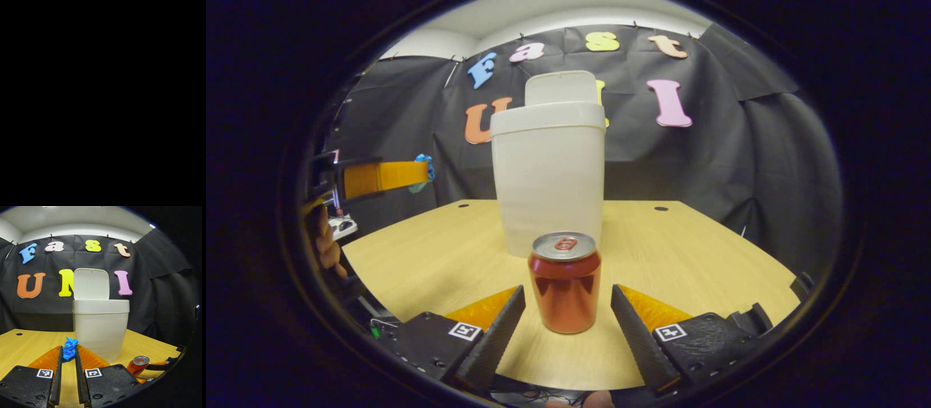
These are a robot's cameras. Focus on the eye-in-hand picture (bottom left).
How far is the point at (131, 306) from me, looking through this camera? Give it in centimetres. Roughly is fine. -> 88 cm
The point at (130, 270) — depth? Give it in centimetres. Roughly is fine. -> 88 cm
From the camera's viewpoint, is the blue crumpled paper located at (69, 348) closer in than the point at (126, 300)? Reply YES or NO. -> YES
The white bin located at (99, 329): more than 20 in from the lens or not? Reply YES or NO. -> NO
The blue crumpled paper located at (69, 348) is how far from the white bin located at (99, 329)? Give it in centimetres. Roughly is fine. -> 14 cm
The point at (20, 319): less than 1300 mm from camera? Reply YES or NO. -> YES
